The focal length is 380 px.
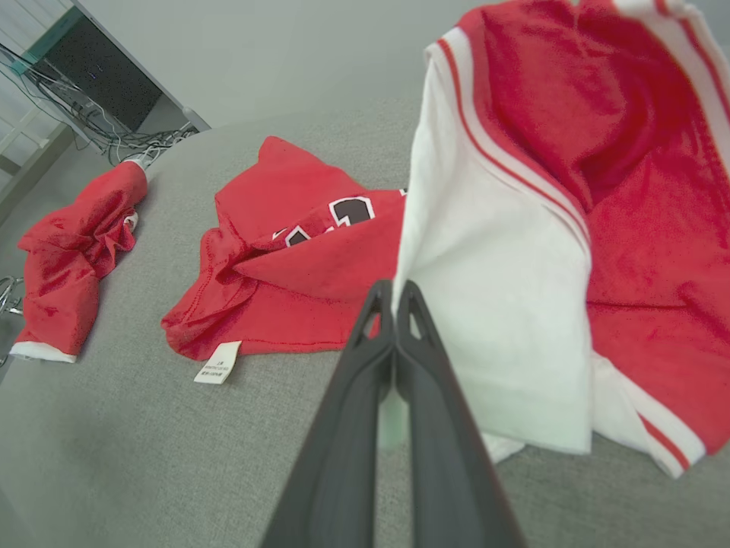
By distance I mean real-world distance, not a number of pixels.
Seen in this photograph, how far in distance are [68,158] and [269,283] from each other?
273.0 cm

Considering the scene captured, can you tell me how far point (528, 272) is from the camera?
13.7 cm

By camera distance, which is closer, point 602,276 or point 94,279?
point 602,276

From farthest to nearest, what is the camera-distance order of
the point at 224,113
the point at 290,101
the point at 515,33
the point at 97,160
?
the point at 97,160, the point at 224,113, the point at 290,101, the point at 515,33

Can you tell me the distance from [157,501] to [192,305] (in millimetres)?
136

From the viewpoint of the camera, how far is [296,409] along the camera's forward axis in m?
0.23

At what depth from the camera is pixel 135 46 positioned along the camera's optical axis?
907mm

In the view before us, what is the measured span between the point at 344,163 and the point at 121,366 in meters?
0.26

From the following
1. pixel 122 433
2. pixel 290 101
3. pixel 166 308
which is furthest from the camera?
pixel 290 101

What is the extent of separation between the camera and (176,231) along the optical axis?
0.41m

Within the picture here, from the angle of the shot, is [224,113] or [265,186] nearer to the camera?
[265,186]

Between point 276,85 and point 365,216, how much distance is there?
2.463 feet

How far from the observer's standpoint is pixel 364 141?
343 millimetres

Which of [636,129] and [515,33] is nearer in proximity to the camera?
[515,33]

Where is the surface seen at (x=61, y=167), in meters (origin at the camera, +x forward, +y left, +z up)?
(2.293, 1.786, 0.628)

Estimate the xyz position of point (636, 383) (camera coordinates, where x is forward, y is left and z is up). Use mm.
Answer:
(141, -111, -45)

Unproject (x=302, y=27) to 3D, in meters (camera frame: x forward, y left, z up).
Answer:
(0.666, 0.112, 0.443)

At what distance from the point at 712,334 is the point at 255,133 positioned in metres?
0.48

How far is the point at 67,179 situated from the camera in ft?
7.04

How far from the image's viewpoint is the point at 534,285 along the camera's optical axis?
13.5 cm

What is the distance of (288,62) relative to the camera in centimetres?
75.3

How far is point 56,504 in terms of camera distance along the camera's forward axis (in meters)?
0.30

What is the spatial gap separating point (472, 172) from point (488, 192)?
10mm
